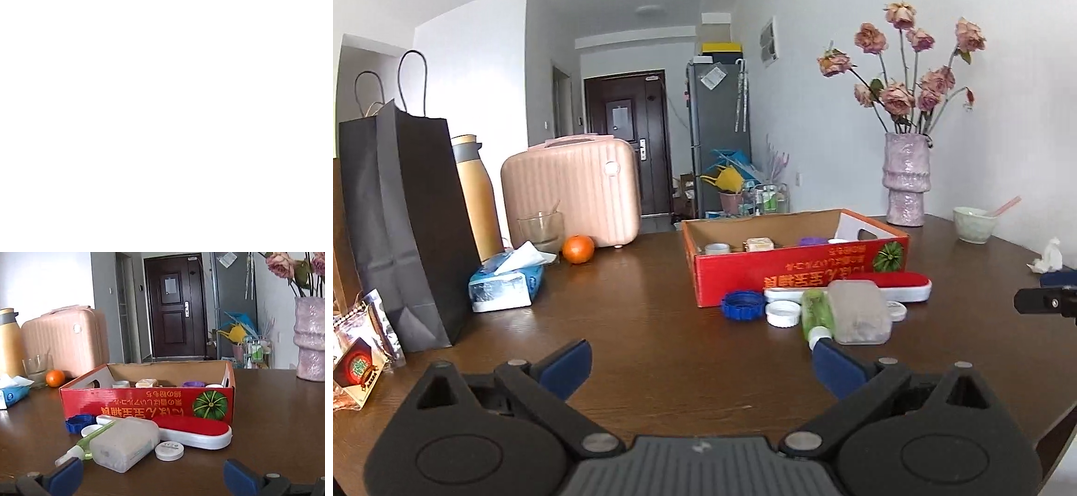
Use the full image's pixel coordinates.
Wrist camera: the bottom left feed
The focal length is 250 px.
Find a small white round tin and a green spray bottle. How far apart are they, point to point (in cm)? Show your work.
Small white round tin: pixel (169, 450), depth: about 34.1 cm
Green spray bottle: pixel (90, 444), depth: about 33.1 cm
Difference across the image: about 10.9 cm
Depth difference = 34.1 - 33.1 = 1.0 cm
Total distance = sqrt(difference across the image^2 + depth difference^2) = sqrt(10.9^2 + 1.0^2) = 10.9 cm
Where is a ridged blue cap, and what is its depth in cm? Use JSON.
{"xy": [77, 422], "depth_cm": 45.4}
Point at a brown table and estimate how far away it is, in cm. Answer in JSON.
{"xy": [304, 415], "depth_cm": 41.6}
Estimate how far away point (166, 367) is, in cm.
64.0
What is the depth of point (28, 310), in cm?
307.1
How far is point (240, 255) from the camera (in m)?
2.626
